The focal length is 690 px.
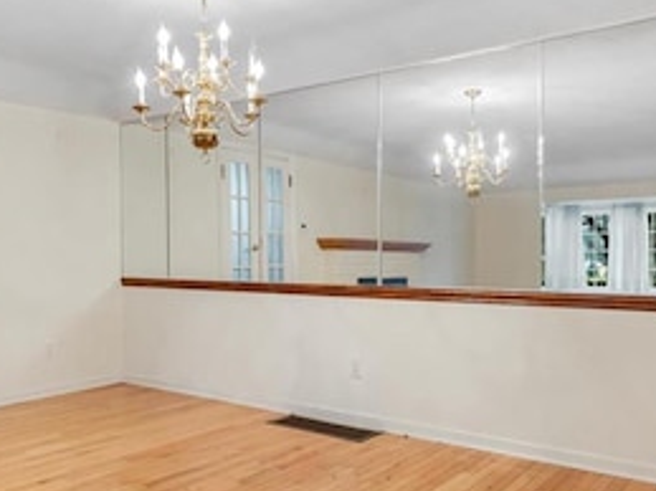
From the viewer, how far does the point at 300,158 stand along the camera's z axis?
5.18 metres

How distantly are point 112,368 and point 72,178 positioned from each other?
166 cm

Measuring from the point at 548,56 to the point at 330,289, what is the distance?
198cm

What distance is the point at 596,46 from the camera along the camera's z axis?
3.78 meters

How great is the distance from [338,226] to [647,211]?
6.35 feet

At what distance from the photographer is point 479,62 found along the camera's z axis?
4.12 m

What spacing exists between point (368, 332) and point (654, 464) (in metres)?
1.78

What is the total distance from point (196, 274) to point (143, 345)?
79cm

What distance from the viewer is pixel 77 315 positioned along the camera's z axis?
18.2ft

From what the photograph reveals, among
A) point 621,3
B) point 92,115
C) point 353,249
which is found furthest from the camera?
point 92,115

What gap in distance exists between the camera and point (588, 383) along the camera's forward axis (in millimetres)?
3675

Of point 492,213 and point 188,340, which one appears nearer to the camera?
point 492,213

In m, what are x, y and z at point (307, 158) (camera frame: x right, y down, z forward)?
(-0.17, -0.65, 5.14)

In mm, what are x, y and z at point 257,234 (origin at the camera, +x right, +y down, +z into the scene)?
(-568, -86, 5343)

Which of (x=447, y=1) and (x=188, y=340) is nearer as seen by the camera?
(x=447, y=1)

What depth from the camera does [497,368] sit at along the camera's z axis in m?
3.97

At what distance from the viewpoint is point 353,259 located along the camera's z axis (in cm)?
469

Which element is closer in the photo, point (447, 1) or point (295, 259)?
point (447, 1)

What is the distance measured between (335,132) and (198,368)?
83.9 inches

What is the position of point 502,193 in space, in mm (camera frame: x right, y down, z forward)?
(1002, -298, 4069)

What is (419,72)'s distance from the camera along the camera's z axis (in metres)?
4.39

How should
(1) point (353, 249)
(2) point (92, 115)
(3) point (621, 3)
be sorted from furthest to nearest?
(2) point (92, 115) → (1) point (353, 249) → (3) point (621, 3)

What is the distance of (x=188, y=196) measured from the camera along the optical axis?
5671 millimetres
